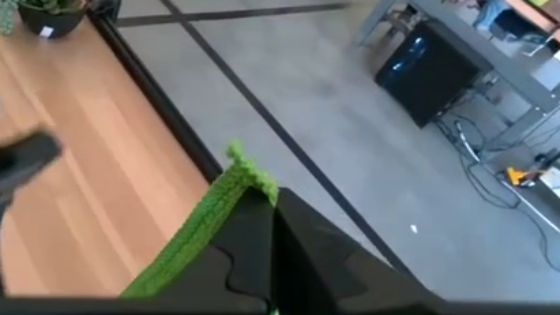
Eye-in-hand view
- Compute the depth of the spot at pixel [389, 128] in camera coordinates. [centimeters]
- Depth: 277.5 cm.
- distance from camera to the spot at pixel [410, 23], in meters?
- 3.231 m.
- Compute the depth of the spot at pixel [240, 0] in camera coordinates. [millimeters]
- That's 2937 mm.
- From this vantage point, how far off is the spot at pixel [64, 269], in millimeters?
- 420 mm, roughly.
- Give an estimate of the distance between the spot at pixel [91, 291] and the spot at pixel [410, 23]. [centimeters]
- That's roughly 320.2 cm.
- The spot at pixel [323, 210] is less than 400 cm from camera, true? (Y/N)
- Y
